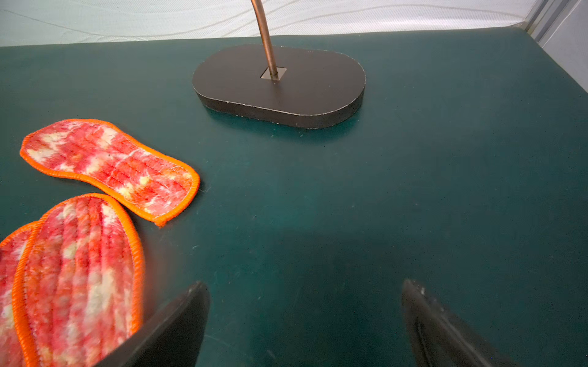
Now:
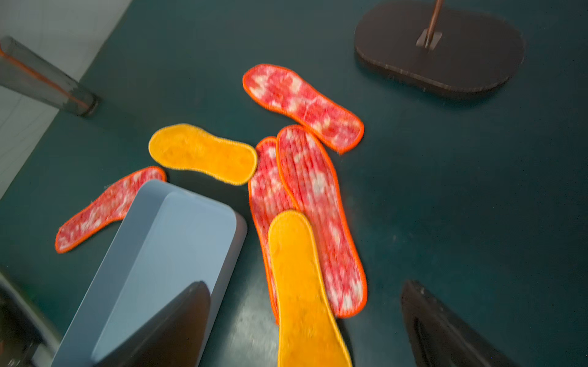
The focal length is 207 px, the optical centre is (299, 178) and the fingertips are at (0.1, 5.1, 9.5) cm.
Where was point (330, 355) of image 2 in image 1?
out of view
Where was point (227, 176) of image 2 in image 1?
out of view
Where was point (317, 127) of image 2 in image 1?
[126, 191]
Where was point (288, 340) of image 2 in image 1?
out of view
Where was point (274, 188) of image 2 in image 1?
[3, 328]
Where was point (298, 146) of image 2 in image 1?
[81, 229]
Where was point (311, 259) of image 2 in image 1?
out of view
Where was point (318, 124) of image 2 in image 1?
[128, 187]
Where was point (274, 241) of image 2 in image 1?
out of view
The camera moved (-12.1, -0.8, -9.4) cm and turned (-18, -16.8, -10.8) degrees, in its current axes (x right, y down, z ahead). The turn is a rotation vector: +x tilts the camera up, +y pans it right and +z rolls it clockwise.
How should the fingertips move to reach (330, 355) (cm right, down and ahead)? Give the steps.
In image 1: out of view, so can't triangulate
Depth ≈ 21.5 cm
Right of the camera ≈ 3.2 cm
Down from the camera ≈ 17.2 cm
From the fingertips = (right, down, depth) - fingertips = (3.2, 17.2, 21.5) - (0.1, 5.1, 9.5) = (3.1, 12.1, 12.0) cm
Is that point where the fingertips would close? no
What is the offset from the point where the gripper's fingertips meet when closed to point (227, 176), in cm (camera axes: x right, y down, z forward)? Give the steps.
In image 1: out of view, so can't triangulate
Depth ≈ 32.7 cm
Right of the camera ≈ -11.6 cm
Down from the camera ≈ -0.4 cm
From the fingertips = (right, down, depth) - fingertips = (-11.6, -0.4, 32.7) - (0.1, 5.1, 9.5) = (-11.7, -5.5, 23.2) cm
Is that point where the fingertips would close? no
